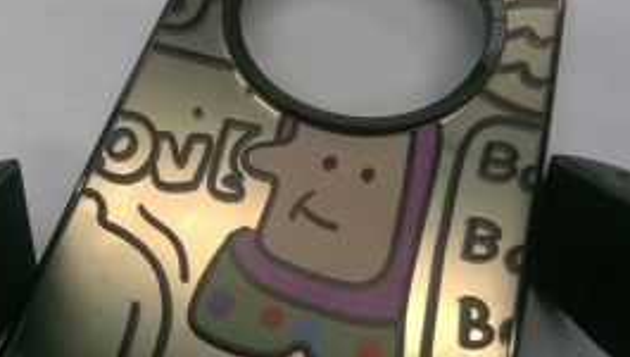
Question: Need the closer of pixel (607, 46) and pixel (336, 234) to the camera.
1: pixel (336, 234)
2: pixel (607, 46)
Answer: 1

Question: Find the distance between the phone case @ (312, 248) and the camera.
1: 0.057 meters
2: 0.135 meters
3: 0.037 meters
4: 0.088 meters
Answer: 4

Question: What's the distance to pixel (319, 210) from the camera position?
1: 0.090 meters
2: 0.054 meters
Answer: 1

Question: Estimate depth: pixel (609, 232).
1: 0.036 meters
2: 0.341 meters
3: 0.161 meters
4: 0.076 meters
Answer: 4

Question: What's the z-distance of pixel (60, 208) from the camera?
1: 0.096 meters
2: 0.161 meters
3: 0.057 meters
4: 0.034 meters
Answer: 1

Question: At what distance from the camera does pixel (621, 39) appear?
1: 0.119 meters
2: 0.076 meters
Answer: 1

